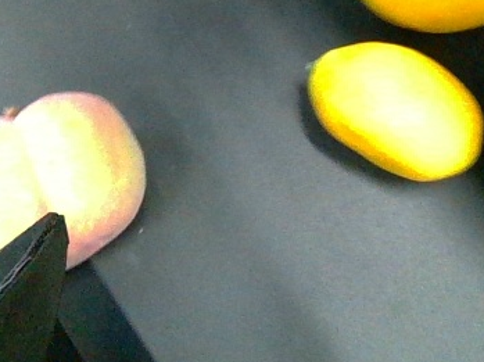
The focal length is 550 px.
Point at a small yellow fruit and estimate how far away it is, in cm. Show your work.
Pixel: (383, 97)
Edge pixels: (320, 58), (476, 157)
Apparent size = sqrt((476 - 320)**2 + (157 - 58)**2) = 185 px
True size ~ 8.5 cm
Depth = focal length * true size / apparent size = 550 * 8.5 / 185 = 25.3 cm
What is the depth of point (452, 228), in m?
0.277
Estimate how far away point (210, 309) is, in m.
0.272
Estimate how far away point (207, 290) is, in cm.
27.4
